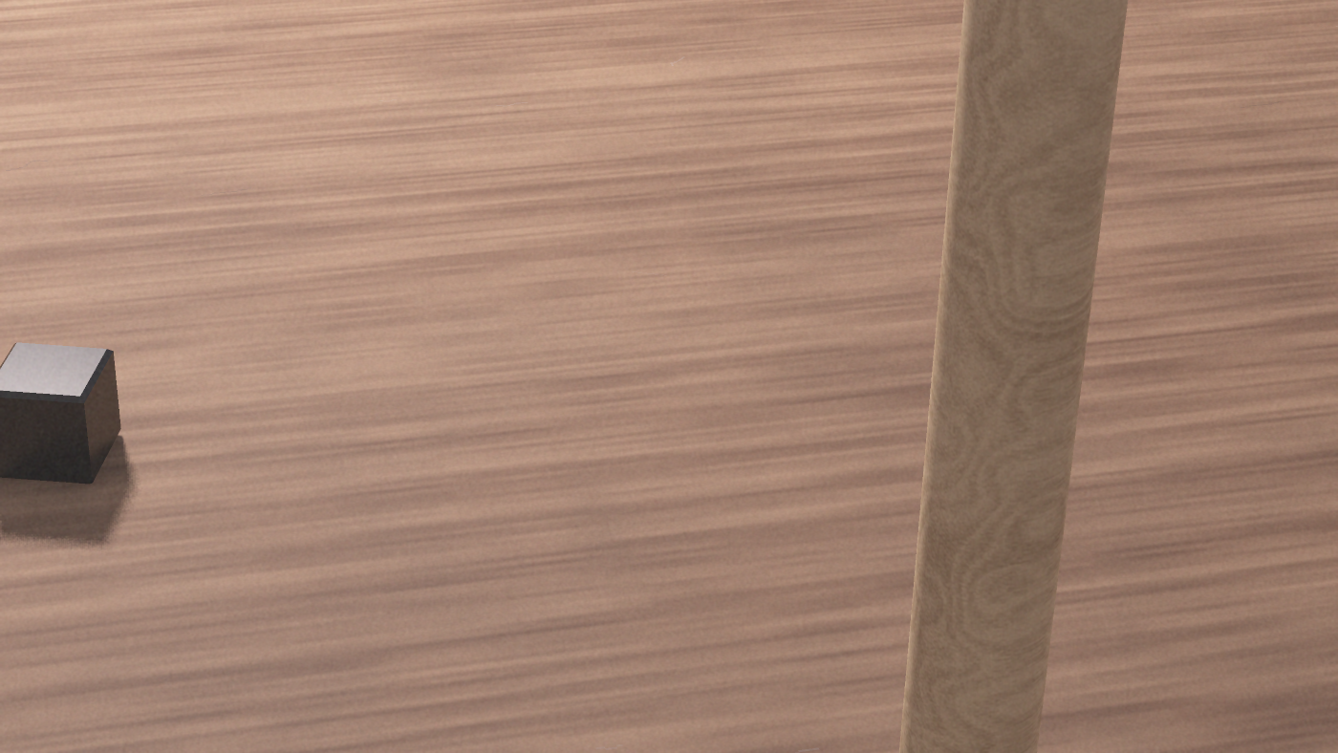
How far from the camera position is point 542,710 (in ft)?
2.035

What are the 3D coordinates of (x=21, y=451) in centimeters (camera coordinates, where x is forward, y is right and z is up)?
(69.4, -17.1, -2.0)

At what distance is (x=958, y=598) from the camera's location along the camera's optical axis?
0.423 metres

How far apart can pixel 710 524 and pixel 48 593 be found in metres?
0.170

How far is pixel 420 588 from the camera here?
2.171 ft

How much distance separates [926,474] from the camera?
420 millimetres

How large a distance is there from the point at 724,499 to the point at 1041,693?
266 millimetres

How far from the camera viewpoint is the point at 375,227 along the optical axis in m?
0.828

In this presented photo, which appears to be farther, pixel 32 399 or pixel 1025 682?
pixel 32 399

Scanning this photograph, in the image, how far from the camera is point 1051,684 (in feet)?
2.078

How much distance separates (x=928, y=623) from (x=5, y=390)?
33.7 centimetres

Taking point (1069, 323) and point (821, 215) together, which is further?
point (821, 215)

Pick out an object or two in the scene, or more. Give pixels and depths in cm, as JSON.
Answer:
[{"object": "cube", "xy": [56, 412], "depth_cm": 68.7}]

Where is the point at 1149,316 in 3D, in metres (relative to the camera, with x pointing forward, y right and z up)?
(0.790, 0.144, 0.018)

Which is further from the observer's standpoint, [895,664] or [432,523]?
[432,523]

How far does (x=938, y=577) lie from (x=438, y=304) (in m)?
0.384

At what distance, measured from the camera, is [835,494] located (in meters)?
0.703

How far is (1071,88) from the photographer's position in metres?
0.376
